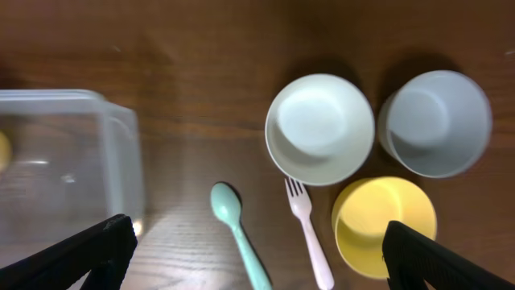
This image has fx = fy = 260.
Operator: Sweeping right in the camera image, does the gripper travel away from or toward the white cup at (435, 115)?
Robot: Toward
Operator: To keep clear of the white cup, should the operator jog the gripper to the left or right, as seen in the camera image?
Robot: Left
